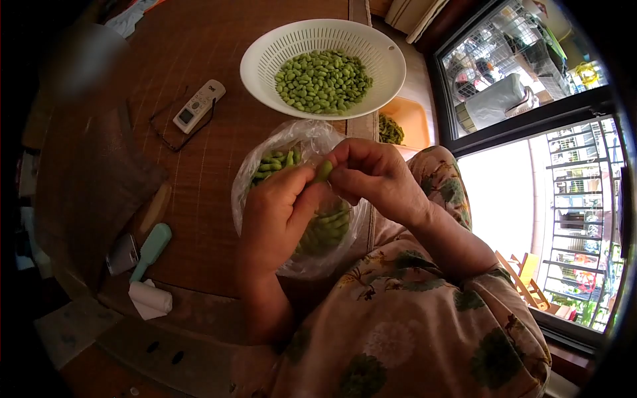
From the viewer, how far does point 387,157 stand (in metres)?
0.193

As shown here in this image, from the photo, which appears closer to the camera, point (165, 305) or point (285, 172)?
point (285, 172)

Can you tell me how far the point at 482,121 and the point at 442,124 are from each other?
0.299 metres

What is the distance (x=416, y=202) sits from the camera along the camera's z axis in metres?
0.199

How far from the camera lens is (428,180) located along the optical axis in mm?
460

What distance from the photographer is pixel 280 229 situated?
191 millimetres

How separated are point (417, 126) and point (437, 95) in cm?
41.7

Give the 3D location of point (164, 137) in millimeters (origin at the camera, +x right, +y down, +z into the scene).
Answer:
(-349, -162, 319)

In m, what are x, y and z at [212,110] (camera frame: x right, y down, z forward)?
(-0.222, -0.201, 0.323)

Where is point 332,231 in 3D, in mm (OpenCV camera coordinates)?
(13, 34, 343)

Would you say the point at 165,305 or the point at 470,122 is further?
the point at 470,122

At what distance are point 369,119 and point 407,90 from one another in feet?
2.983

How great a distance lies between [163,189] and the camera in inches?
12.44

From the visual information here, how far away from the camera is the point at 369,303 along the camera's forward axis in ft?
0.836

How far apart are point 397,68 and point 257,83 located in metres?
0.250

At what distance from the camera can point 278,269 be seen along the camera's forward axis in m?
0.318

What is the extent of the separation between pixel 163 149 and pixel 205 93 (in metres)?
0.149

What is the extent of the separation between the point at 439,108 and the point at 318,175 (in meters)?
1.100

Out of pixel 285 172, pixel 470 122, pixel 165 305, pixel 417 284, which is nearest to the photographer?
pixel 285 172

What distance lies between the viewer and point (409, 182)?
0.197m

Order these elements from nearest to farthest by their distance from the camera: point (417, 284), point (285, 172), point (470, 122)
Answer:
point (285, 172)
point (417, 284)
point (470, 122)

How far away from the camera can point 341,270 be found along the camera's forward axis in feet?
1.233
